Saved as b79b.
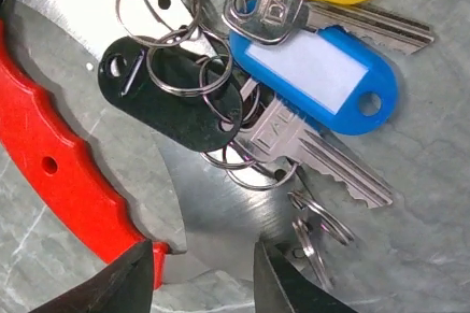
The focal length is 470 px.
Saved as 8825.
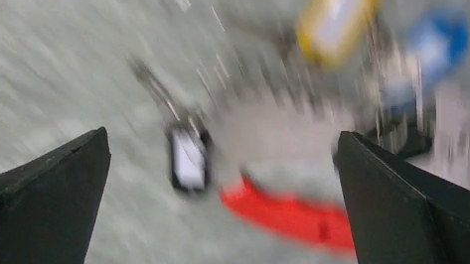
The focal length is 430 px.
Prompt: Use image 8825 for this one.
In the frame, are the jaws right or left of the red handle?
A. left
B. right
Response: A

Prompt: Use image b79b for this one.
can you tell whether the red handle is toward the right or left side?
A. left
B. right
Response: A

